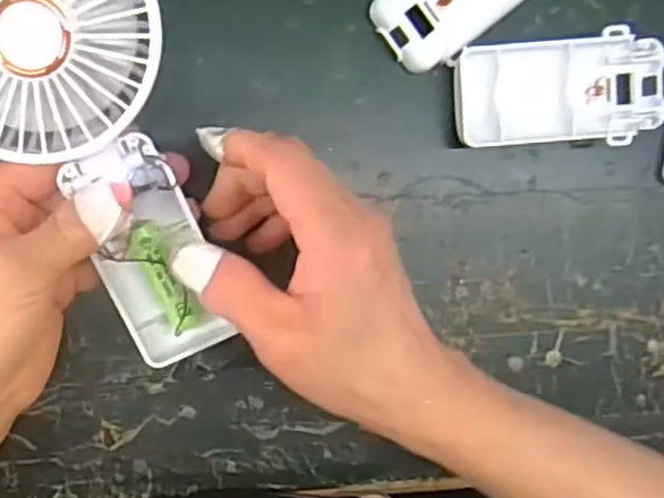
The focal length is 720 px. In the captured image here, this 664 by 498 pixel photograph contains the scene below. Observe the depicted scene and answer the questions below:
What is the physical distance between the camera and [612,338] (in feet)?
1.252

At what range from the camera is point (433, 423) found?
266 mm

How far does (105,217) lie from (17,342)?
0.055 metres

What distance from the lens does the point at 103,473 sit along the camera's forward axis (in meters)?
0.323

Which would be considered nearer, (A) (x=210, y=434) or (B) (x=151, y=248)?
(B) (x=151, y=248)

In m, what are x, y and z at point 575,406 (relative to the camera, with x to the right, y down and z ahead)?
(0.115, 0.079, 0.375)

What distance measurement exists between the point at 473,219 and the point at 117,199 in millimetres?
180

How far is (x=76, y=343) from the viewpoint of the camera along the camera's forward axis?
1.042 feet

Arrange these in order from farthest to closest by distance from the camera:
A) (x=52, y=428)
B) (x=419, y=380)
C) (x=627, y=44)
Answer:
(x=627, y=44), (x=52, y=428), (x=419, y=380)

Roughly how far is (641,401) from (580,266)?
0.076 meters

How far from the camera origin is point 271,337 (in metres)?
0.254

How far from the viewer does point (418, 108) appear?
1.149ft

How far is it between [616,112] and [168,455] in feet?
0.873

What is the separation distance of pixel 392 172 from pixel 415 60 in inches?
2.02

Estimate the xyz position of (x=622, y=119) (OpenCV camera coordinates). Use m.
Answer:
(0.130, -0.059, 0.365)

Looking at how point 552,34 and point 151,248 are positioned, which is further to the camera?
point 552,34

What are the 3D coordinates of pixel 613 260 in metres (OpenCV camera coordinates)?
(0.132, 0.007, 0.379)

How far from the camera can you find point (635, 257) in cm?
38.2

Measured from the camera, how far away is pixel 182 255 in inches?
10.16

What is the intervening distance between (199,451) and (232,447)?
0.052ft

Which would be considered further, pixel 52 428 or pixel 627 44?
pixel 627 44

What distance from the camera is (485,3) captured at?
0.344 meters

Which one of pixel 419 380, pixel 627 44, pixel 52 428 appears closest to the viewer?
pixel 419 380
